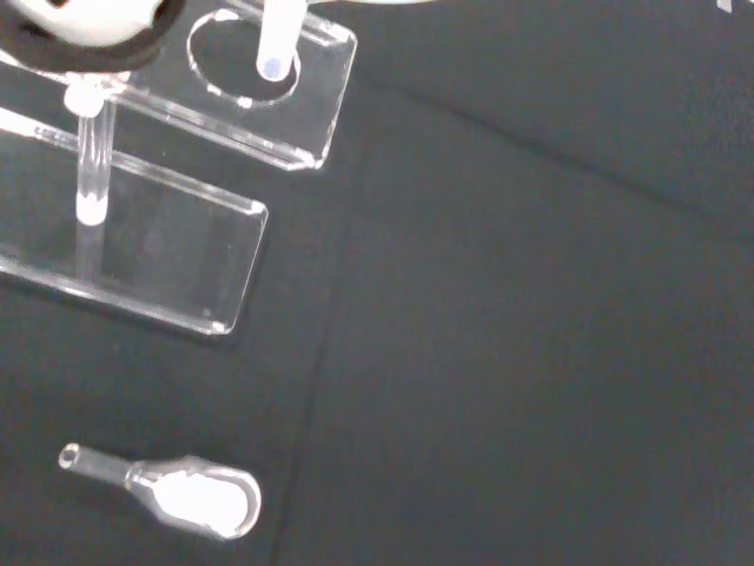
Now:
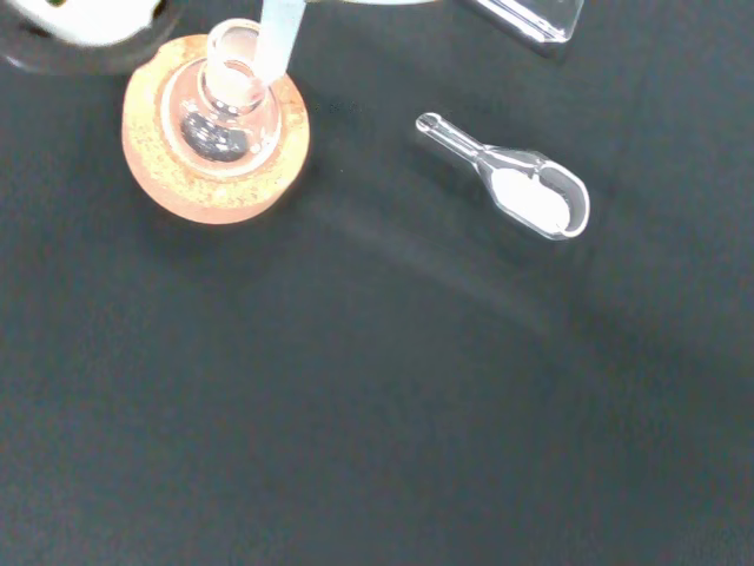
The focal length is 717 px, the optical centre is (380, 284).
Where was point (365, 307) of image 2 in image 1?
out of view
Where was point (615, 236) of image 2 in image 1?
[304, 512]
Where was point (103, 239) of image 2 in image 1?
out of view
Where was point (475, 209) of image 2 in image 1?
[137, 528]
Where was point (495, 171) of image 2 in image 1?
[153, 485]
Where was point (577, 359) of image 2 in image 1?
out of view
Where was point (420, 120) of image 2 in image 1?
[62, 455]
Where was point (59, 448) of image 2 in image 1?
out of view
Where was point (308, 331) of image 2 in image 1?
out of view
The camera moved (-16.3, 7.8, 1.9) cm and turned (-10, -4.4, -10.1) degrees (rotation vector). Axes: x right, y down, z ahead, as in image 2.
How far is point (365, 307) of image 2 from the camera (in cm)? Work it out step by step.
Match in image 1: out of view, so can't triangulate
Estimated depth ~ 35.3 cm
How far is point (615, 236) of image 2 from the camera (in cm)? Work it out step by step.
Match in image 1: (304, 512)
Lens distortion: small
Corrected for the turn = (304, 512) rotated by (10, 4.4, 10.1) degrees = (335, 369)
Parallax in x = 335 - 615 = -280 px
Pixels from centre = 335 - 380 = -45 px
Depth = (focal length * move right - pixels from centre * move ahead) / parallax = (717 * (-16.3) - (-45) * 1.9) / (-280) = (-11687.1 - (-85.5)) / (-280) = -11601.6 / (-280) = 41.4 cm
